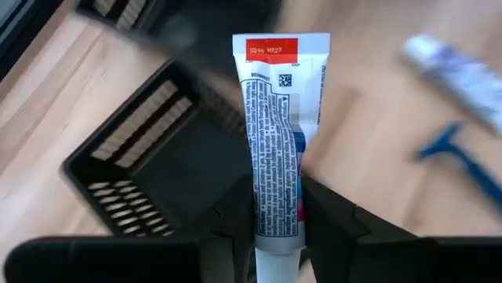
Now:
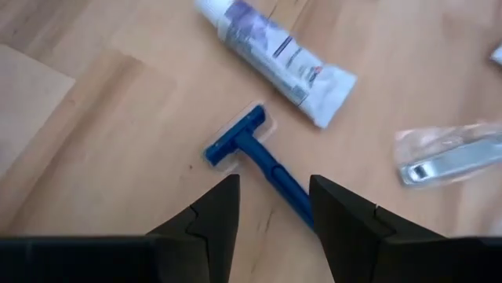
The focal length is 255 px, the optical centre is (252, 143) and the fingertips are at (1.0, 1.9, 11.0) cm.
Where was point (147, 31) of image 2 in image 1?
[363, 70]
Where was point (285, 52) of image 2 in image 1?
[476, 82]
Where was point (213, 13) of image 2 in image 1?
[420, 57]
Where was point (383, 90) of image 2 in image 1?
out of view
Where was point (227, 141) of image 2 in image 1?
[435, 146]
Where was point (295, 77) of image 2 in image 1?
[483, 100]
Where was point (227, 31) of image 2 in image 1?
[431, 69]
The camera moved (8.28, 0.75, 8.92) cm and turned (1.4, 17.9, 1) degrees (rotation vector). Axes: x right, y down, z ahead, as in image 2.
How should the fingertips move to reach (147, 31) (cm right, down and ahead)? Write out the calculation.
In image 1: (363, 70)
Lens distortion: small
Without the rotation = (363, 70) rotated by (-1.4, -17.9, -1) degrees = (276, 81)
Parallax in x = 276 - 147 = 129 px
Pixels from centre = 276 - 252 = 24 px
Depth = (focal length * move right - pixels from centre * move ahead) / parallax = (255 * 8.28 - 24 * 8.92) / 129 = (2111.4 - 214.08) / 129 = 1897.32 / 129 = 14.7 cm
Right of the camera ≈ -6.1 cm
Down from the camera ≈ -6.6 cm
From the fingertips = (right, down, depth) - fingertips = (-6.1, -6.6, 14.7) - (1.0, 1.9, 11.0) = (-7.1, -8.5, 3.7) cm
If I closed now, would that point be between the fingertips? no
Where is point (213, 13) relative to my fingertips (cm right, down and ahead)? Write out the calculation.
In image 1: (420, 57)
Lens distortion: small
Without the rotation = (420, 57) rotated by (-1.4, -17.9, -1) degrees = (321, 73)
Parallax in x = 321 - 213 = 108 px
Pixels from centre = 321 - 252 = 69 px
Depth = (focal length * move right - pixels from centre * move ahead) / parallax = (255 * 8.28 - 69 * 8.92) / 108 = (2111.4 - 615.48) / 108 = 1495.92 / 108 = 13.9 cm
Right of the camera = (x - centre x) * depth / focal length = (213 - 252) * 13.9 / 255 = -2.1 cm
Down from the camera = (y - centre y) * depth / focal length = (13 - 143) * 13.9 / 255 = -7.1 cm
From the fingertips = (right, down, depth) - fingertips = (-2.1, -7.1, 13.9) - (1.0, 1.9, 11.0) = (-3.1, -9.0, 2.9) cm
If I closed now, would that point be between the fingertips? no
